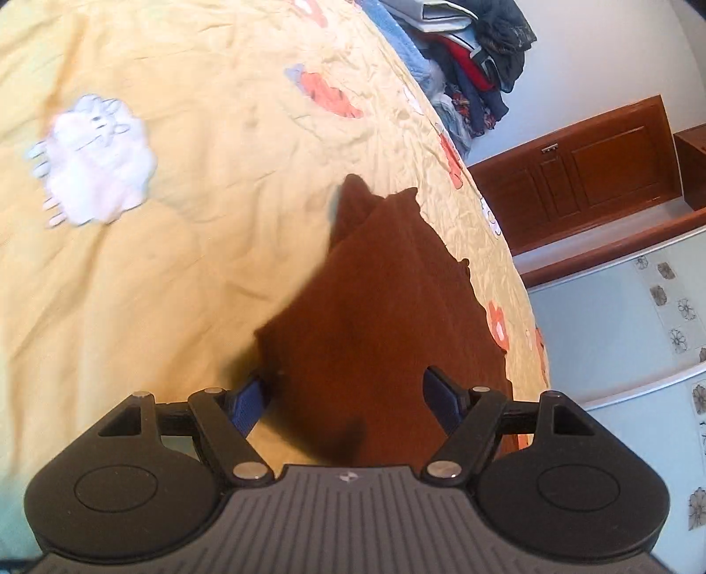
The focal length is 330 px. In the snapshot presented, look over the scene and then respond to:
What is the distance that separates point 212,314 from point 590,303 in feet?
5.275

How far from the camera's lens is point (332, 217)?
0.231 m

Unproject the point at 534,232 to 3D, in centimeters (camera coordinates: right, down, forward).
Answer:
(159.8, -52.4, 244.1)

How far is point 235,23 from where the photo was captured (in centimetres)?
19.8

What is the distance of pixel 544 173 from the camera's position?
2.100 metres

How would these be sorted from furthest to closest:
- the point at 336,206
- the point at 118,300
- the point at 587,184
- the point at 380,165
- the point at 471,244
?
the point at 587,184, the point at 471,244, the point at 380,165, the point at 336,206, the point at 118,300

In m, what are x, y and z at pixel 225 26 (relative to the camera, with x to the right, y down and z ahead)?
(-0.098, -0.216, 0.187)

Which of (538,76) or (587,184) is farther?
(587,184)

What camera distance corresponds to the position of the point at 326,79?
286 mm

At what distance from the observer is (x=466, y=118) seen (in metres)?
1.787

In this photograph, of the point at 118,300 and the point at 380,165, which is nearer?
the point at 118,300

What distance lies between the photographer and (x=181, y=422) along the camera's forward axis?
8.4cm

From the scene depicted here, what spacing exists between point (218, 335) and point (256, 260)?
4.8cm

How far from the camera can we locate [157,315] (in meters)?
0.121

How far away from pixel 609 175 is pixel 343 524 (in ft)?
9.599

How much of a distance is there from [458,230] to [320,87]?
0.967 ft

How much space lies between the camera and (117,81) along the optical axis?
0.115 meters
